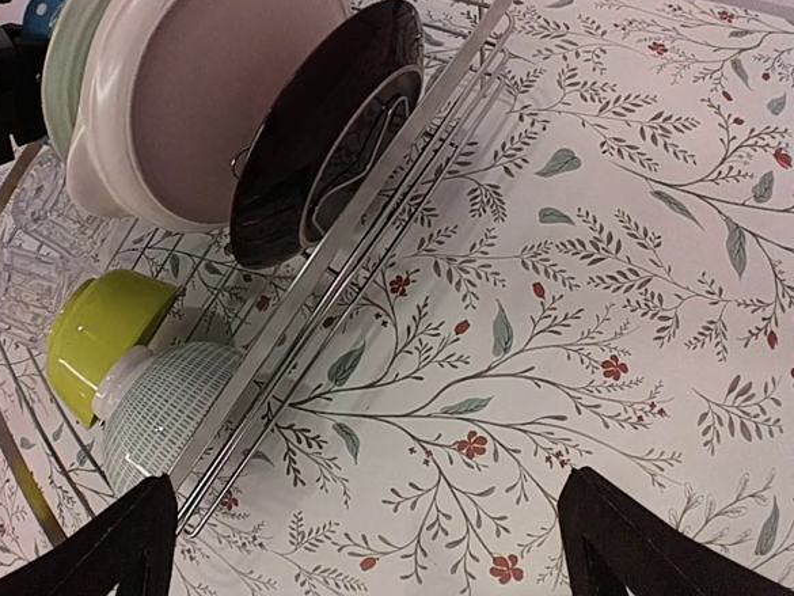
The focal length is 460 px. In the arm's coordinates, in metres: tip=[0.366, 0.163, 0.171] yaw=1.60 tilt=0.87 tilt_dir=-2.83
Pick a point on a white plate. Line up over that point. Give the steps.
White plate: pixel (211, 26)
Spot straight below the gripper: (460, 464)
Offset right in the picture ~ -0.073 m
Offset up in the picture ~ 0.190 m
Picture right, in the arm's axes = (cos(yaw), sin(yaw)) = (cos(1.60), sin(1.60)) = (-0.029, 1.000)
Picture up, in the arm's axes = (-sin(yaw), cos(yaw)) = (-1.000, -0.029)
Move = offset right * picture right + offset up * picture up = -0.073 * (-0.029, 1.000) + 0.190 * (-1.000, -0.029) = (-0.188, -0.079) m
Target = tip + move = (0.366, 0.163) + (-0.188, -0.079) = (0.178, 0.084) m
Distance to move = sqrt((-0.188)**2 + (-0.079)**2) = 0.204 m
Lined up before moving (within 0.02 m)? 0.204 >= 0.02, so no
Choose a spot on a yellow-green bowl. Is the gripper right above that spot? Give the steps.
Yellow-green bowl: pixel (113, 314)
Spot straight below the gripper: (460, 464)
Offset right in the picture ~ -0.170 m
Offset up in the picture ~ 0.080 m
Picture right, in the arm's axes = (cos(yaw), sin(yaw)) = (cos(1.60), sin(1.60)) = (-0.029, 1.000)
Picture up, in the arm's axes = (-sin(yaw), cos(yaw)) = (-1.000, -0.029)
Move = offset right * picture right + offset up * picture up = -0.170 * (-0.029, 1.000) + 0.080 * (-1.000, -0.029) = (-0.075, -0.172) m
Target = tip + move = (0.366, 0.163) + (-0.075, -0.172) = (0.291, -0.009) m
Distance to move = sqrt((-0.075)**2 + (-0.172)**2) = 0.188 m
Lined up (within 0.02 m)? 0.188 >= 0.02, so no
